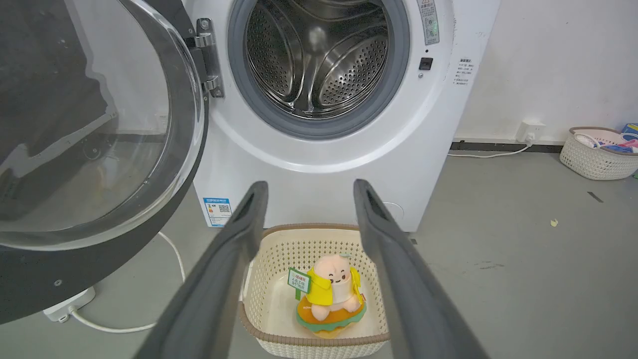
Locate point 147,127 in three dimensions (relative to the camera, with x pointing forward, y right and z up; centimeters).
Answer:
(36.4, -25.4, 7.1)

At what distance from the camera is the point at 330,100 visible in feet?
1.76

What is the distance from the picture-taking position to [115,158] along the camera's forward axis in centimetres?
33.6

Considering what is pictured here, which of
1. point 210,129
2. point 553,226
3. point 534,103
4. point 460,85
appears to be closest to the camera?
point 460,85

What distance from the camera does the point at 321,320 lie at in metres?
0.46

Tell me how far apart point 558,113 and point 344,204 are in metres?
1.15

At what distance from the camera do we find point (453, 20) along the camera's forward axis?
398 mm

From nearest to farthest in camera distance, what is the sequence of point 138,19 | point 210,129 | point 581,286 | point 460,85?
point 138,19, point 460,85, point 210,129, point 581,286

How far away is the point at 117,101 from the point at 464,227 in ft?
2.96

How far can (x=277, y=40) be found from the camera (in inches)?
20.51

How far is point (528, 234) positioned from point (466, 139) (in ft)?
1.71

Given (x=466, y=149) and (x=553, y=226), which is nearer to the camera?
(x=553, y=226)

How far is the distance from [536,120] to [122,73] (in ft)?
4.79

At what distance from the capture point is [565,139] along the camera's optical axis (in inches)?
43.32

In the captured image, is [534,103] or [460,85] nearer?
[460,85]

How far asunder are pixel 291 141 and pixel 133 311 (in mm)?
524

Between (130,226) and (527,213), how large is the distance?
108.7cm

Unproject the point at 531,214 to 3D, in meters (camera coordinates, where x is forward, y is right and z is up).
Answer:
(0.804, 0.741, -0.138)

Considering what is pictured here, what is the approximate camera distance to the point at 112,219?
0.969ft

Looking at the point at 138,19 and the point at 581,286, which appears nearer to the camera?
the point at 138,19

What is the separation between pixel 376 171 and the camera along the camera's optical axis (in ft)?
1.89

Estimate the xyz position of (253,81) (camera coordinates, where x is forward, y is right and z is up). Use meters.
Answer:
(0.497, -0.126, 0.191)

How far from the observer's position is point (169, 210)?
414mm
